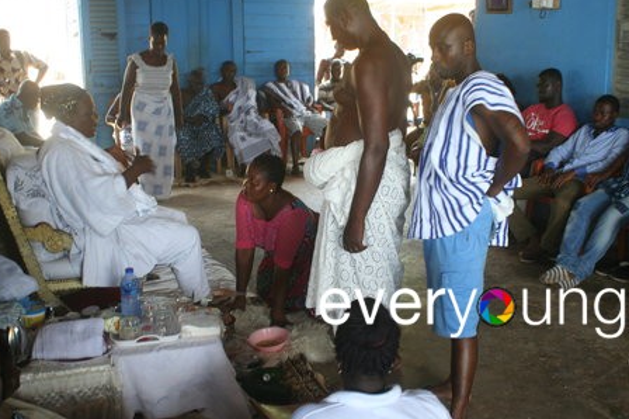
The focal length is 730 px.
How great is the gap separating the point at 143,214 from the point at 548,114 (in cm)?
326

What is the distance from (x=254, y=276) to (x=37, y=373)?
236 cm

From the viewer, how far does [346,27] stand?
3.02m

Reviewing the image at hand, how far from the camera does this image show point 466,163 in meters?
2.73

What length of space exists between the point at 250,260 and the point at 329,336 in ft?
1.90

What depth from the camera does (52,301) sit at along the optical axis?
3563 mm

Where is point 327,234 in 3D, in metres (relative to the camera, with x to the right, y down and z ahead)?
(0.06, 0.11, 3.37)

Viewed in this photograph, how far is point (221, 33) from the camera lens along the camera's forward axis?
9116mm

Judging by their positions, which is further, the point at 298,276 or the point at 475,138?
the point at 298,276

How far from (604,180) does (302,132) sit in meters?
4.68

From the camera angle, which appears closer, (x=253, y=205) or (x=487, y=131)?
(x=487, y=131)

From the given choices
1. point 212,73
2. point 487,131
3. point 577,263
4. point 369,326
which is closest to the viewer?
point 369,326

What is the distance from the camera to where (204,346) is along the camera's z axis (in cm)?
292

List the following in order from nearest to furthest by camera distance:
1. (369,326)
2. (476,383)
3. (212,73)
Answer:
(369,326), (476,383), (212,73)

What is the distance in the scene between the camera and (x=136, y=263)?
148 inches

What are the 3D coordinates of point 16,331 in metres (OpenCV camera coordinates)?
(-1.12, 0.46, 2.74)

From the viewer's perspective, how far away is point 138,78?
274 inches

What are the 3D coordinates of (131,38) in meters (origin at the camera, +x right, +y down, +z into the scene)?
(-2.23, -2.08, 8.84)

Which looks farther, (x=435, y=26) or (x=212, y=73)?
(x=212, y=73)

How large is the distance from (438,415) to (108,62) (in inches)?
312

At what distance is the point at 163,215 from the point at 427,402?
8.02 feet

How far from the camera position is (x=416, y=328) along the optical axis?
13.5 feet

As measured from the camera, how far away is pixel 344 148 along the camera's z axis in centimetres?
326
